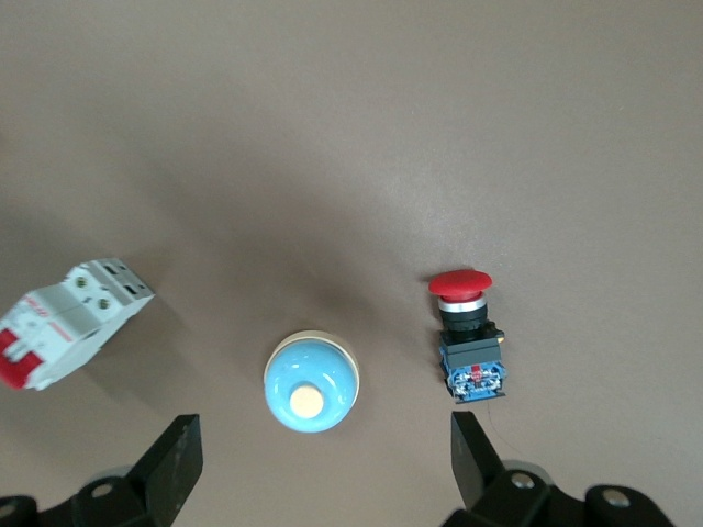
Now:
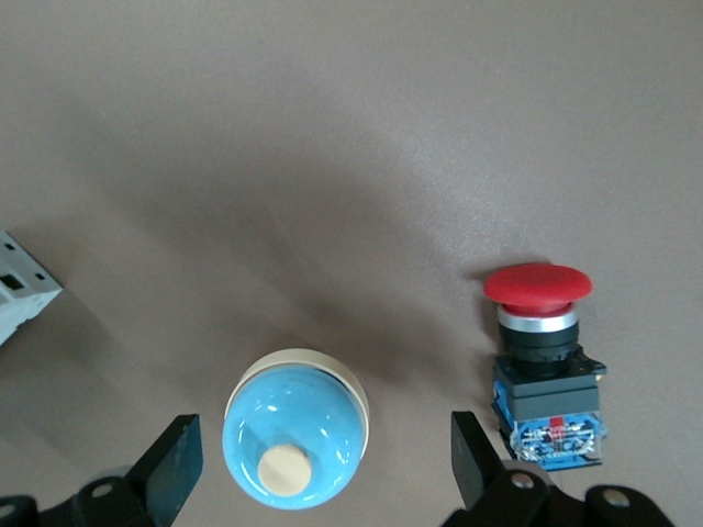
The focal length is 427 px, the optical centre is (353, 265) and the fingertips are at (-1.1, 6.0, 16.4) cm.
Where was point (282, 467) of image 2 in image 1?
[305, 400]
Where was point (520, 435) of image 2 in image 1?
[453, 378]
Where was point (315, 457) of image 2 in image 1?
[325, 394]
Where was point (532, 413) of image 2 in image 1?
[460, 363]
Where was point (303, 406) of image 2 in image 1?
[316, 365]
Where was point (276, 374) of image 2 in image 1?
[298, 346]
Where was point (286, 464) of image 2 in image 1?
[307, 398]
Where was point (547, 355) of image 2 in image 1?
[466, 326]
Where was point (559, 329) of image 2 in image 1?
[473, 309]
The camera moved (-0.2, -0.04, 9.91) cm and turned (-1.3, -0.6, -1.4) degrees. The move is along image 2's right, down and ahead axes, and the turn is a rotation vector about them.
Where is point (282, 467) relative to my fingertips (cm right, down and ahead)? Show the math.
Same point in image 1: (305, 400)
Lens distortion: small
Without the rotation = (305, 400) rotated by (1.3, 0.6, 1.4) degrees = (307, 388)
Parallax in y = 388 - 467 = -79 px
Pixels from centre = 388 - 265 = 123 px
Depth = (focal length × move down - pixels from centre × move ahead) / parallax = (427 × (-0.04) - 123 × 9.91) / (-79) = (-17.08 - 1218.93) / (-79) = -1236.01 / (-79) = 15.6 cm
Right of the camera = (x - centre x) × depth / focal length = (282 - 353) × 15.6 / 427 = -2.6 cm
Down from the camera = (y - centre y) × depth / focal length = (467 - 265) × 15.6 / 427 = 7.4 cm
Offset = (right, down, depth) - fingertips = (-2.6, 7.4, 15.6) - (-1.1, 6.0, 16.4) = (-1.5, 1.4, -0.8) cm
If I closed now, would that point be between the fingertips? maybe
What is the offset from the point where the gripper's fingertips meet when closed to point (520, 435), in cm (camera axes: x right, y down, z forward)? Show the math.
Same point in image 1: (453, 378)
Lens distortion: small
Without the rotation = (453, 378) rotated by (1.3, 0.6, 1.4) degrees = (454, 370)
Parallax in x = 454 - 520 = -66 px
Pixels from centre = 454 - 353 = 101 px
Depth = (focal length × move right - pixels from centre × move ahead) / parallax = (427 × (-0.2) - 101 × 9.91) / (-66) = (-85.4 - 1000.91) / (-66) = -1086.31 / (-66) = 16.5 cm
Right of the camera = (x - centre x) × depth / focal length = (520 - 353) × 16.5 / 427 = 6.5 cm
Down from the camera = (y - centre y) × depth / focal length = (435 - 265) × 16.5 / 427 = 6.6 cm
Offset = (right, down, depth) - fingertips = (6.5, 6.6, 16.5) - (-1.1, 6.0, 16.4) = (7.6, 0.6, 0.1) cm
If I closed now, would that point be between the fingertips? no
